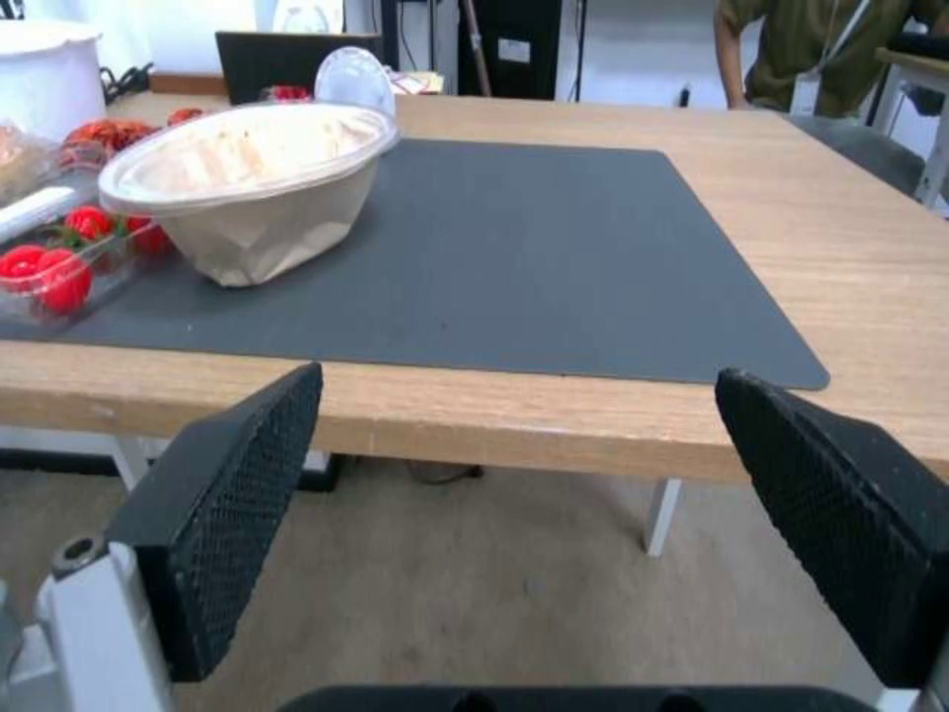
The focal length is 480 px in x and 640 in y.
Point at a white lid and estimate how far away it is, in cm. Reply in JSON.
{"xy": [255, 151], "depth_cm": 38.8}
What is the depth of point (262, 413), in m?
0.086
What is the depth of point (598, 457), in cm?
24.6
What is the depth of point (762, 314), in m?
0.329
